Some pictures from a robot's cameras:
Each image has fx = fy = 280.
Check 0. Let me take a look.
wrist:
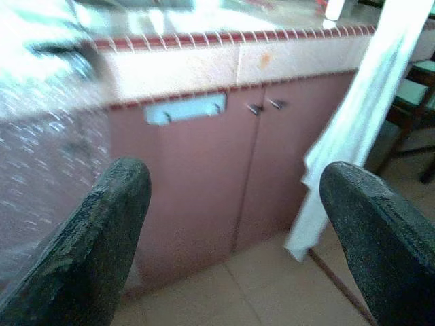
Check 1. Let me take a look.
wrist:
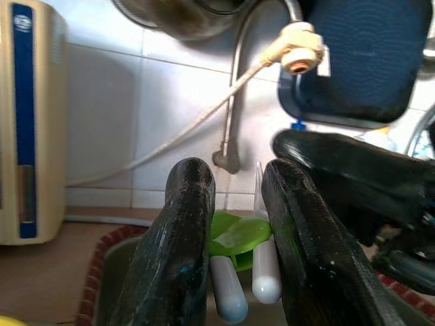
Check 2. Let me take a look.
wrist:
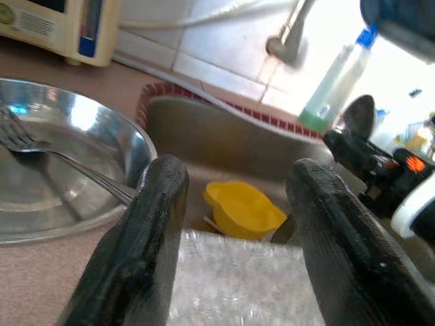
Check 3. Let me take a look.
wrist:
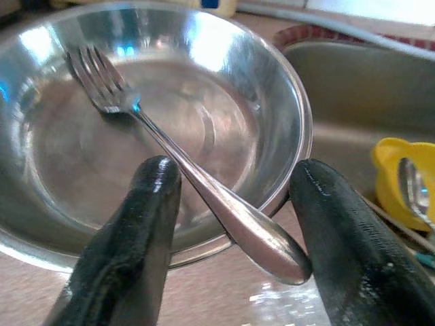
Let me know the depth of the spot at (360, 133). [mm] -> Roughly 426 mm from the viewpoint.
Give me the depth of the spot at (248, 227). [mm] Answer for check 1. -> About 92 mm.
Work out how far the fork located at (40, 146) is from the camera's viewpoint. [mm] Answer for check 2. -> I'd estimate 198 mm.
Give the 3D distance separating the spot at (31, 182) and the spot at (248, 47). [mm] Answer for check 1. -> ~420 mm
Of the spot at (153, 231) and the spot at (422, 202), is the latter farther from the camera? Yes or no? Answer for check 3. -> yes
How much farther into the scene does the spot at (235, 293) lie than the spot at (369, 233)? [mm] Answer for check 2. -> It's 86 mm deeper.
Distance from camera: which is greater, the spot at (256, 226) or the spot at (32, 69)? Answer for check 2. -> The spot at (256, 226).
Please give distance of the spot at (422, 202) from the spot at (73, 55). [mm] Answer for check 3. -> About 358 mm.
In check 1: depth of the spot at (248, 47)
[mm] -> Maybe 519 mm.
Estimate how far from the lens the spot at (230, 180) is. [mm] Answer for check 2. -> Roughly 548 mm from the viewpoint.
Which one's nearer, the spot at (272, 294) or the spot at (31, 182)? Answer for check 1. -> The spot at (272, 294) is closer.
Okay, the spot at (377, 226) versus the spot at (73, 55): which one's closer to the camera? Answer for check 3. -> The spot at (377, 226) is the nearer one.
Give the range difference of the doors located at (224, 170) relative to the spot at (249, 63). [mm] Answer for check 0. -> It's 215 mm farther away.
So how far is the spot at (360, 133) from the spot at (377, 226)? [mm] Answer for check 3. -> I get 412 mm.
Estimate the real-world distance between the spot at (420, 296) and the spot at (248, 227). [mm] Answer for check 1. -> I'd say 429 mm.
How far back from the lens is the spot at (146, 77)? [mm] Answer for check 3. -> Close to 193 mm.
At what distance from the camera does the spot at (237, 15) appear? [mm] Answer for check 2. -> Estimated at 474 mm.
